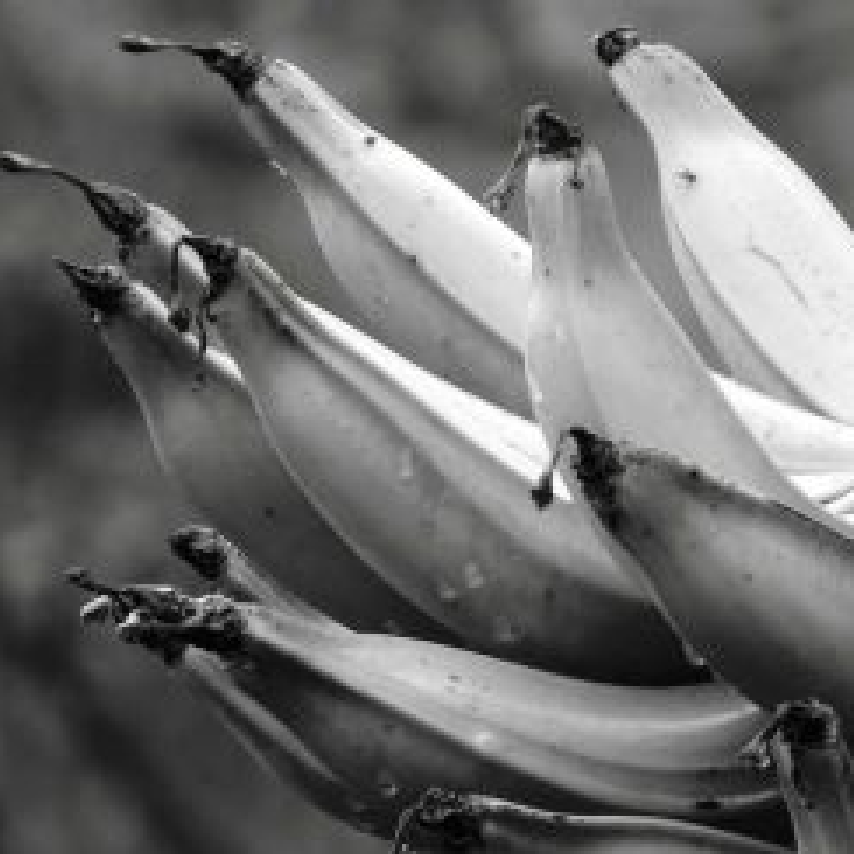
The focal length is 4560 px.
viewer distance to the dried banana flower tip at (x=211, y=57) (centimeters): 95.9
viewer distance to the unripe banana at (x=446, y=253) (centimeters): 100.4
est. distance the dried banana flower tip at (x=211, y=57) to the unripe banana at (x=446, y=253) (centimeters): 7.7
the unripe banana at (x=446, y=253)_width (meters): 0.037
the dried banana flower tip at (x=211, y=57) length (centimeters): 3.2
